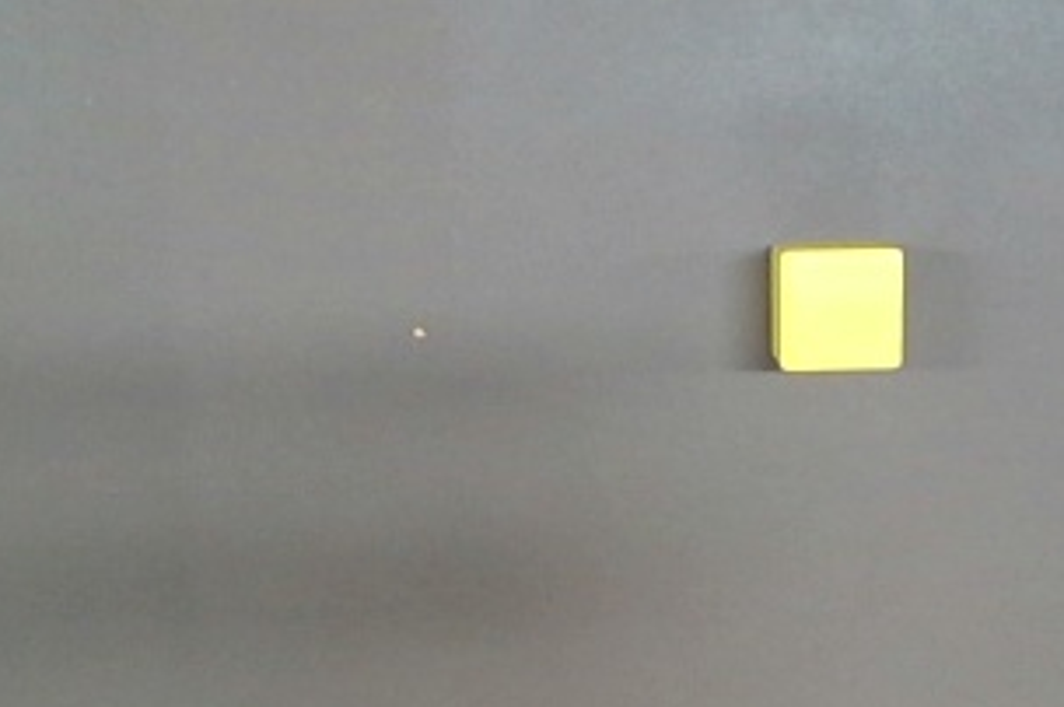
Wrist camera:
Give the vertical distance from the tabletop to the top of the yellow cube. 4.6 centimetres.
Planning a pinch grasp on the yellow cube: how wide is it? 5.2 centimetres.
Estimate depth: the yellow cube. 55.0 centimetres.
